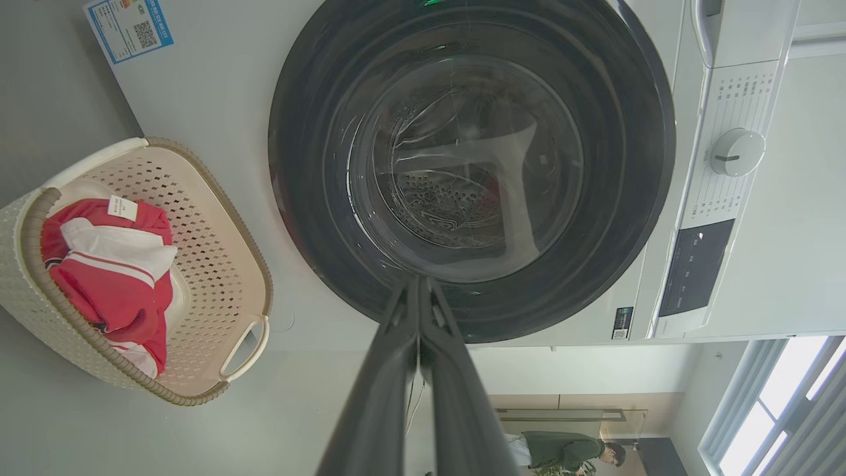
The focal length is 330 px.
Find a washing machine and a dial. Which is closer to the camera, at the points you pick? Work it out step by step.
Washing machine: pixel (574, 123), depth: about 37.2 cm
Dial: pixel (741, 144), depth: about 31.5 cm
Depths: 31.5 < 37.2
Closer to the camera: dial
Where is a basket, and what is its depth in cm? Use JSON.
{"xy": [145, 169], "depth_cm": 37.8}
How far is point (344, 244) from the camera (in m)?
0.44
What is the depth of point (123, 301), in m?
0.28
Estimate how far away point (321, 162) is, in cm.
40.3
